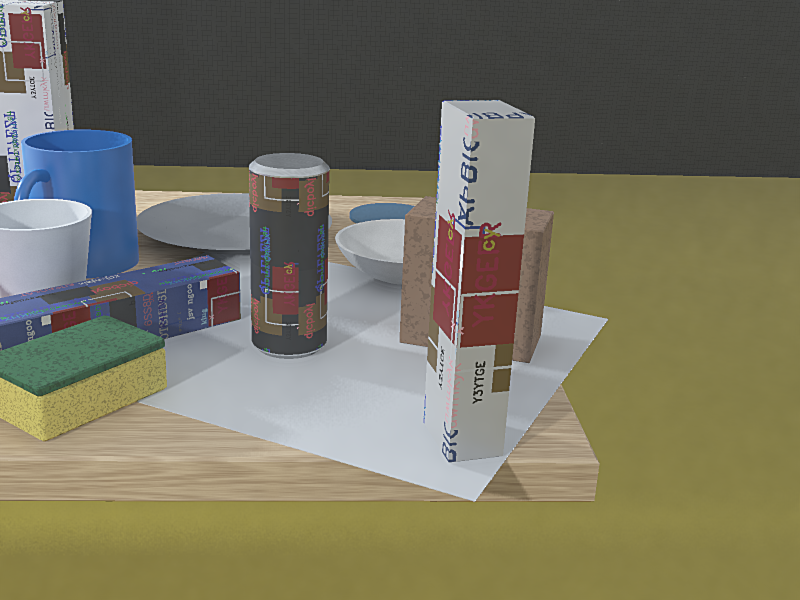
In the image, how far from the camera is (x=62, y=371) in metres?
0.545

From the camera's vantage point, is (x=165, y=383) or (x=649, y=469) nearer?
(x=165, y=383)

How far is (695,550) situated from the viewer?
1555 mm

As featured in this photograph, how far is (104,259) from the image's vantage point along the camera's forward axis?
0.785m

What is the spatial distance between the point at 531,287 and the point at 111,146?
1.321 feet

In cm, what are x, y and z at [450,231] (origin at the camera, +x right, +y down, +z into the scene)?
(2.7, -3.7, 50.8)

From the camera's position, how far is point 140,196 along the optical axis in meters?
1.018

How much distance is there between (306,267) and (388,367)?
0.292ft

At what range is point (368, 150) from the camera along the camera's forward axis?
3838 mm

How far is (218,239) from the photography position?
879mm

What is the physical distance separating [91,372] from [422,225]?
0.238 m

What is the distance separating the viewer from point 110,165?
0.763 metres

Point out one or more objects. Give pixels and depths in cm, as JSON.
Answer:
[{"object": "mug", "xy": [90, 187], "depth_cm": 75.8}, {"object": "cup", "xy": [42, 247], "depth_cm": 65.3}]

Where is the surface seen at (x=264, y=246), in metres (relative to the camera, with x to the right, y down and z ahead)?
(-0.089, -0.035, 0.625)

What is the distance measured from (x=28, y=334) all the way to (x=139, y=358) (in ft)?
0.276

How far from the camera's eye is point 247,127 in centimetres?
375.8

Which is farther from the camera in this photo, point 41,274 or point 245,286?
point 245,286

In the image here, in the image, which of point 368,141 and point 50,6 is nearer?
point 50,6
